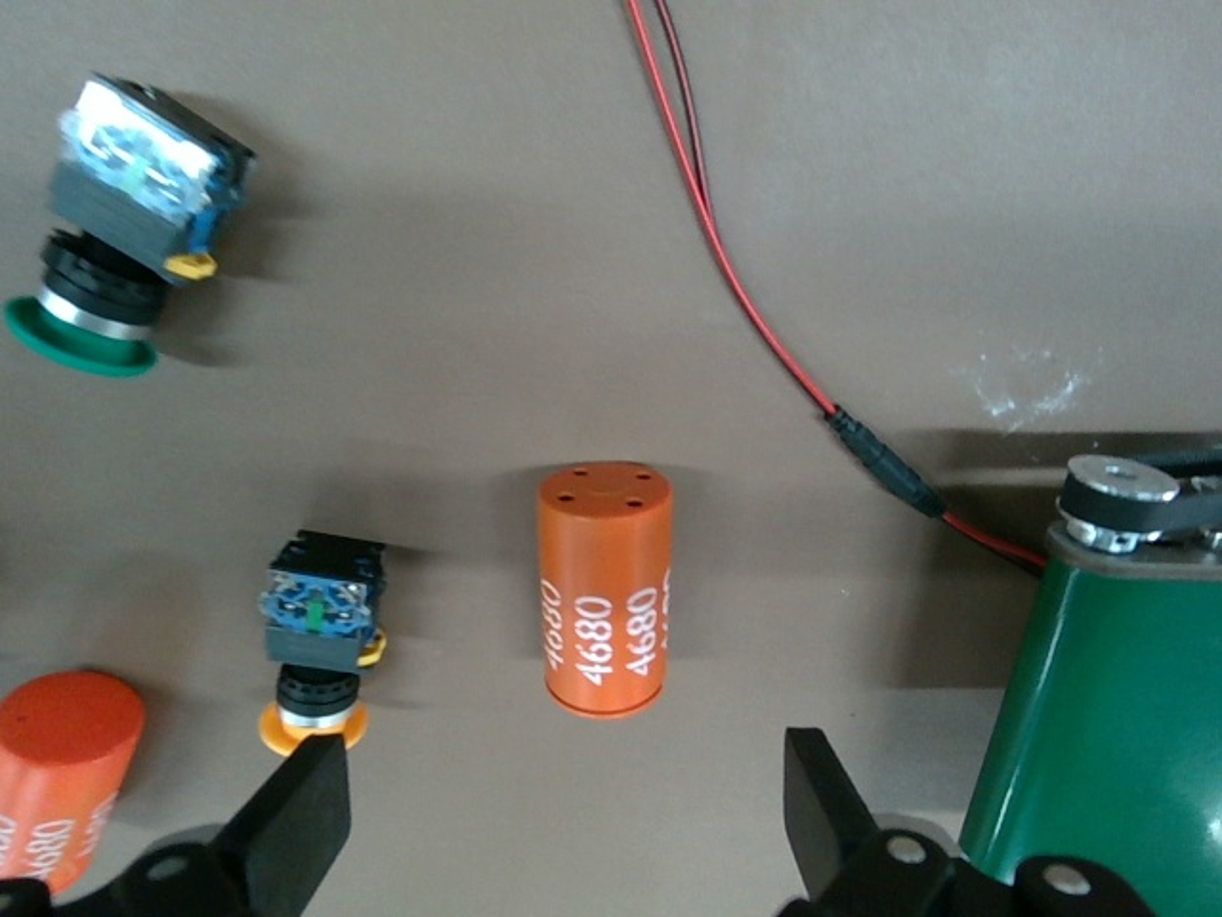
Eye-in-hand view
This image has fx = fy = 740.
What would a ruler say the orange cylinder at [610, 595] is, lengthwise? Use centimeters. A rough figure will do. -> My estimate is 9 cm.
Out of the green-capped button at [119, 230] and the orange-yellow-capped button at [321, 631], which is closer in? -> That's the green-capped button.
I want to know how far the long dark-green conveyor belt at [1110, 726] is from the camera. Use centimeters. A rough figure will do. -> Roughly 24 cm from the viewpoint.
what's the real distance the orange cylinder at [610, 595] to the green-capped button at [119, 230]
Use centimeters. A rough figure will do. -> Roughly 18 cm.
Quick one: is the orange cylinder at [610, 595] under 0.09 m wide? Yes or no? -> yes
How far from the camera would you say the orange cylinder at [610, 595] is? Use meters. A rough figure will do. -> It's about 0.24 m away.
